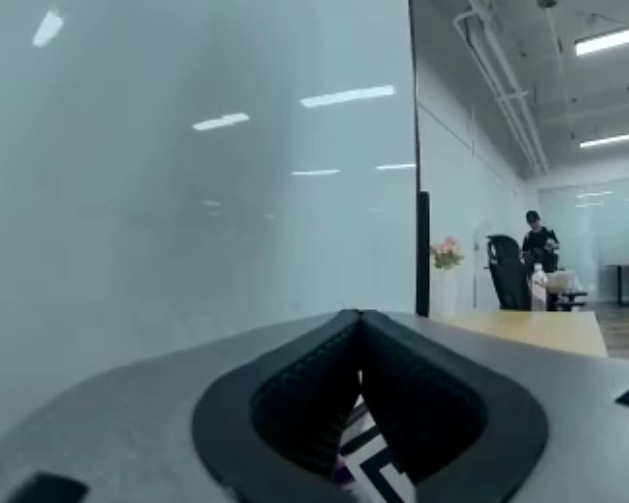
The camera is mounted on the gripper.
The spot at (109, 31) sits 12.3 cm from the camera.
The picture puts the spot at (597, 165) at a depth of 358.6 cm.
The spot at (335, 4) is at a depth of 28.9 cm.
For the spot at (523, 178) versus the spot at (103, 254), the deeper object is the spot at (523, 178).
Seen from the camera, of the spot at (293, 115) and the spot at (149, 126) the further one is the spot at (293, 115).
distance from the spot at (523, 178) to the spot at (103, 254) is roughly 615.0 cm
